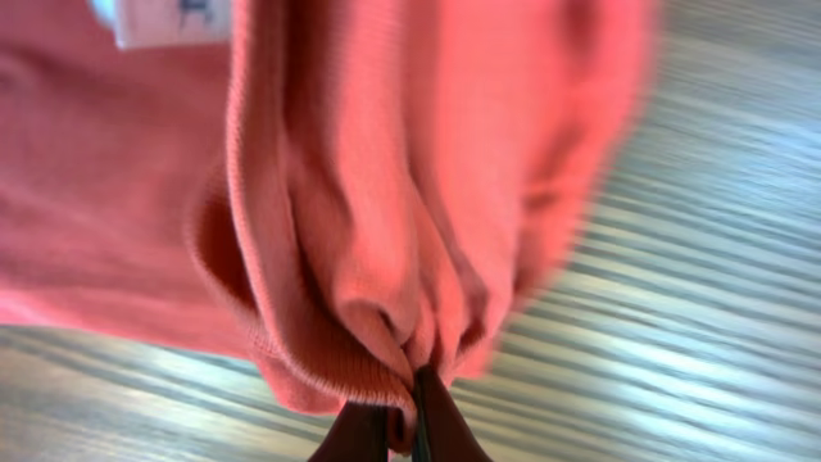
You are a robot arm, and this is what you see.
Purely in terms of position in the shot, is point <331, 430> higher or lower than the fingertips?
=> Lower.
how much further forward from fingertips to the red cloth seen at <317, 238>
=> 1.5 in forward.
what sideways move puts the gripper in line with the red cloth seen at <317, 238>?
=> 1.0 in left.
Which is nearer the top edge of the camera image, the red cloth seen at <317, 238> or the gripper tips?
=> The red cloth seen at <317, 238>.
